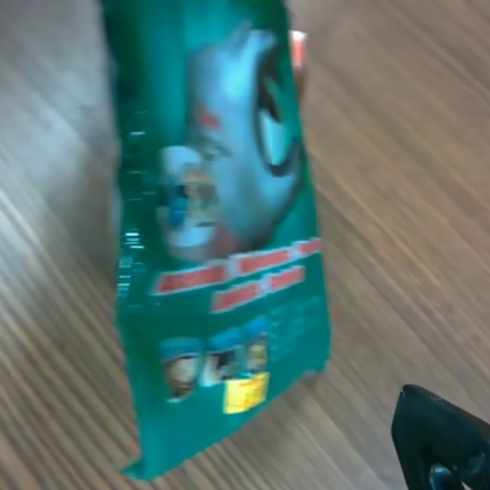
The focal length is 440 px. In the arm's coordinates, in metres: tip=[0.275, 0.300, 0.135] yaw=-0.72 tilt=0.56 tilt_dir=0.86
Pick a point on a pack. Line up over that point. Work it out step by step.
Pack: at (222, 319)
Going straight down, the gripper lands at: (181, 372)
Gap right in the picture ≈ 0.014 m
Gap up in the picture ≈ 0.016 m
Picture right, in the arm's axes = (cos(yaw), sin(yaw)) = (cos(-0.72), sin(-0.72)) = (0.752, -0.659)
Picture up, in the arm's axes = (-sin(yaw), cos(yaw)) = (0.659, 0.752)
Move = gap right × picture right + gap up × picture up = 0.014 × (0.752, -0.659) + 0.016 × (0.659, 0.752) = (0.021, 0.003) m
Goal = tip + move = (0.275, 0.300) + (0.021, 0.003) = (0.296, 0.303) m
Length of the move = √(0.021² + 0.003²) = 0.021 m
Lined up to begin with (within 0.02 m)? 0.021 ≥ 0.02, so no
